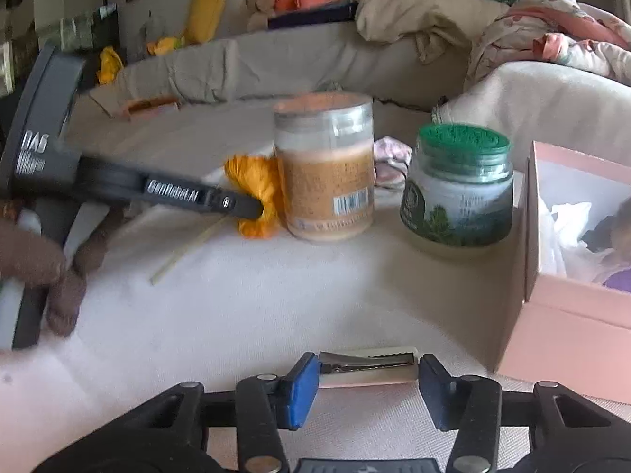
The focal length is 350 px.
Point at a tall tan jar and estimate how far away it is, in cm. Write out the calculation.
Pixel: (327, 171)
Edges: (279, 168), (374, 165)
Span in the image = sqrt((374 - 279)^2 + (168 - 165)^2) = 95 px
Actual span ≈ 6.8 cm
Distance from the camera = focal length * actual span / span in the image = 350 * 6.8 / 95 = 25.1 cm
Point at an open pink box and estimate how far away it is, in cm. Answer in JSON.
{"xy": [613, 337], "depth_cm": 12.8}
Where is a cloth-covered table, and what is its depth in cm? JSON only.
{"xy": [268, 318], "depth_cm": 20.4}
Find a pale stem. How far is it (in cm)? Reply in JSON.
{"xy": [187, 250], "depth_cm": 26.2}
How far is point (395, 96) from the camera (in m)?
0.930
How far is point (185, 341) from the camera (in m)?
0.189
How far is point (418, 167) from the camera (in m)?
0.227
